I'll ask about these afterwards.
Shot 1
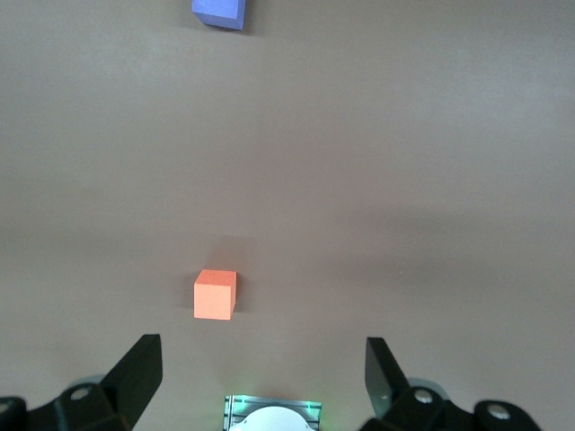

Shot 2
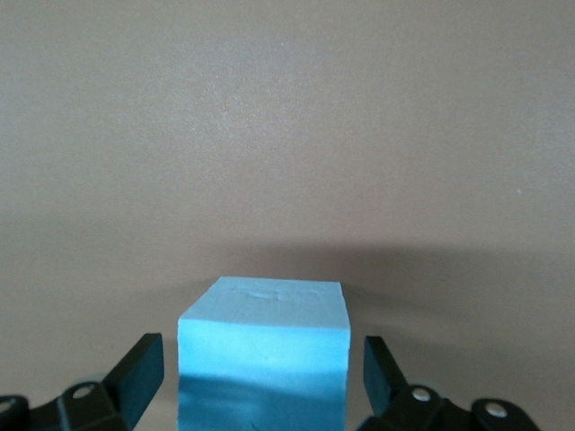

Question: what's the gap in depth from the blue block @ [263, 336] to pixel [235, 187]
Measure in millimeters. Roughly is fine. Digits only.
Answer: 55

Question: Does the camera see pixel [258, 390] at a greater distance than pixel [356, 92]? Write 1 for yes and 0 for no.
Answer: 0

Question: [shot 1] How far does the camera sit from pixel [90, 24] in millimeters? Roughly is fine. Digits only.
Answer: 505

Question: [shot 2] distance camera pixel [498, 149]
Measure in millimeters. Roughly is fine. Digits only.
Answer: 164

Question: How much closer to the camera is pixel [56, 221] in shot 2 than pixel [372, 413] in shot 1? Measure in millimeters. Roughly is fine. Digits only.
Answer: 525

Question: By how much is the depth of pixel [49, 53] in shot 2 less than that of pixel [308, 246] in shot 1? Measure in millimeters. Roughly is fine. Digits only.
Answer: 430

